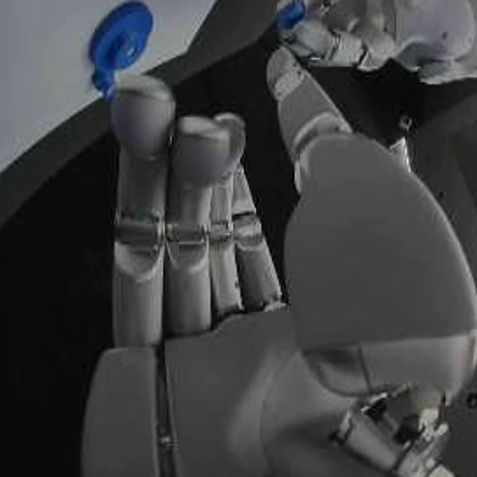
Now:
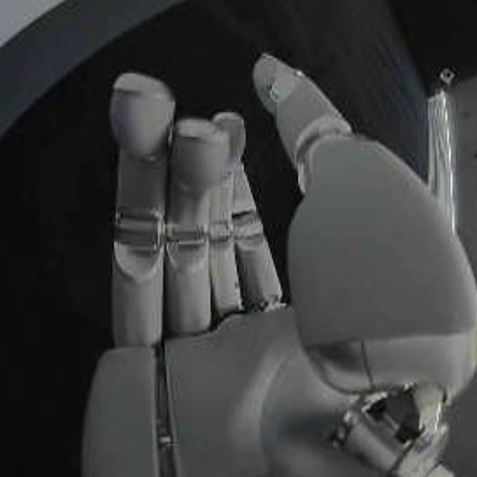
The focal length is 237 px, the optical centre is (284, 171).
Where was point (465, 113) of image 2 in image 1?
[426, 156]
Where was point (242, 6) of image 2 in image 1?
[194, 87]
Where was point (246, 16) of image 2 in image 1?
[198, 97]
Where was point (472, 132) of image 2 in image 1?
[434, 174]
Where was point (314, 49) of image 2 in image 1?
[269, 122]
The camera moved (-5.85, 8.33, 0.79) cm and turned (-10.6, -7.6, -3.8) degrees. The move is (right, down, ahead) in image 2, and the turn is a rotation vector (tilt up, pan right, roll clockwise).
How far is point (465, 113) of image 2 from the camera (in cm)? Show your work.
Match in image 1: (426, 156)
Lens distortion: too large to triangulate
Depth by eye ~ 241.9 cm
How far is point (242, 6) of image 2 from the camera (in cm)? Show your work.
Match in image 1: (194, 87)
Lens distortion: too large to triangulate
Depth by eye ~ 92.8 cm
